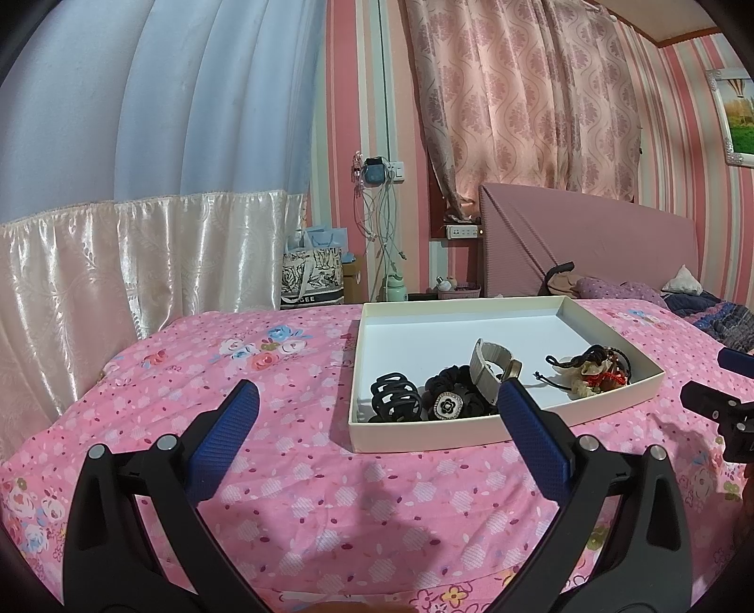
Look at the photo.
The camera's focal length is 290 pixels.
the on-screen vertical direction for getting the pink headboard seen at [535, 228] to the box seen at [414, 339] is down
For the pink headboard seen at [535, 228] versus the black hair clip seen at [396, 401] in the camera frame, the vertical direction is up.
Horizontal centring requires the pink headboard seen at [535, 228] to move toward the left.
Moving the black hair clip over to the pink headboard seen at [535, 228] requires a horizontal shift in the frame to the right.
